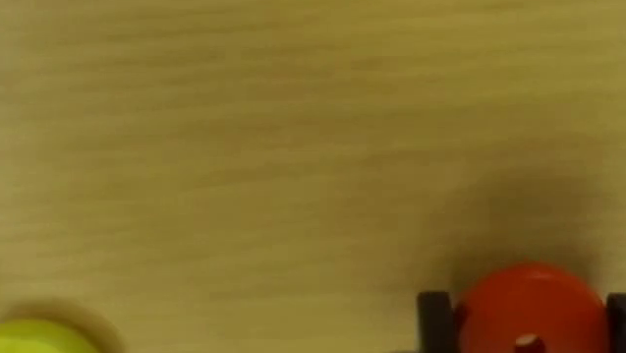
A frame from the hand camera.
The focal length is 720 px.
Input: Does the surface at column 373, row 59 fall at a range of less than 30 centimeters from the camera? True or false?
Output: true
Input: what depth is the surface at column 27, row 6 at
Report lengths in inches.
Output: 6.6 inches
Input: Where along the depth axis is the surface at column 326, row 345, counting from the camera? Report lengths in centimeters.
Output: 18.6 centimeters
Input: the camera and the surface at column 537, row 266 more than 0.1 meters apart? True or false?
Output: true
